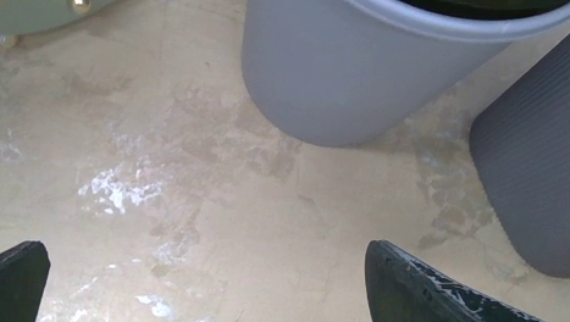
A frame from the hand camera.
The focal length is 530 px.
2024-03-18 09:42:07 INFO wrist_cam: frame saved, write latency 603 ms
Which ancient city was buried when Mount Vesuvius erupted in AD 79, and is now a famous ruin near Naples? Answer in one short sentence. The city was Pompeii.
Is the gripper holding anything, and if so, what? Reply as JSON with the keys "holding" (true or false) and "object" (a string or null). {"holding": false, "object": null}
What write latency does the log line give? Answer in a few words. 603 ms
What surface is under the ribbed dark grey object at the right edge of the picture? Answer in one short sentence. The ribbed dark grey object is on a shiny beige floor.
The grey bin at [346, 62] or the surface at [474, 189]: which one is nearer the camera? the grey bin at [346, 62]
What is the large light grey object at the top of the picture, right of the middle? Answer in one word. Bin
